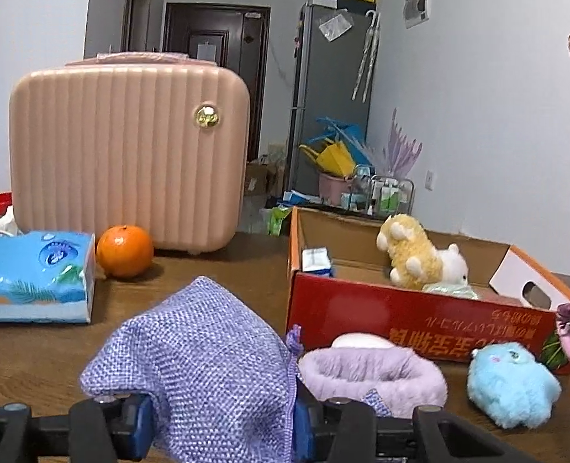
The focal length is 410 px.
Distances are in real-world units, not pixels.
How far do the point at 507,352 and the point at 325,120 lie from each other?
2.591 metres

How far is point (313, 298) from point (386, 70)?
8.816 feet

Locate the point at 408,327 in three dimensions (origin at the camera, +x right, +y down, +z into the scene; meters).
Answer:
(0.106, 0.078, 0.332)

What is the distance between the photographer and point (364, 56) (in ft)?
9.438

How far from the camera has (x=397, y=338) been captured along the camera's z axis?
13.21 inches

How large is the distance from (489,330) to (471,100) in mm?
1493

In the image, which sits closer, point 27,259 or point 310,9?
point 27,259

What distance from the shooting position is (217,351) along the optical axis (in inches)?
4.91

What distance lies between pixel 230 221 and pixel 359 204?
189.7cm

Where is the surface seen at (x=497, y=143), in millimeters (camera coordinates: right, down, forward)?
(785, -337, 1351)

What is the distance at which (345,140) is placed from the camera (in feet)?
8.809

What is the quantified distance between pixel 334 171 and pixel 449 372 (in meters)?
2.446

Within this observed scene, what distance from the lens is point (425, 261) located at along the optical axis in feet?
1.518

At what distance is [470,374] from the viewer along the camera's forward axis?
11.80 inches

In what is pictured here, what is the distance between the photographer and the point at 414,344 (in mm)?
338

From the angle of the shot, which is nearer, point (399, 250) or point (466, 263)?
point (399, 250)

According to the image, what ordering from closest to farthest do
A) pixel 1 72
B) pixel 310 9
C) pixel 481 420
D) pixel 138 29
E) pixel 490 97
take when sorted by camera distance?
pixel 481 420, pixel 490 97, pixel 1 72, pixel 310 9, pixel 138 29

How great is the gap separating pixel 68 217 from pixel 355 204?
2.039 metres

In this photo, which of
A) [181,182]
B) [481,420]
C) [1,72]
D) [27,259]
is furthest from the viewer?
[1,72]

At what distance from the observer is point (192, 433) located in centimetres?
11.0

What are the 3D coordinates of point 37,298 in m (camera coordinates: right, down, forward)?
(-0.205, 0.052, 0.298)

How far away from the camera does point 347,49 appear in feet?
9.358

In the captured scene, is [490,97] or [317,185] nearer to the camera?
[490,97]
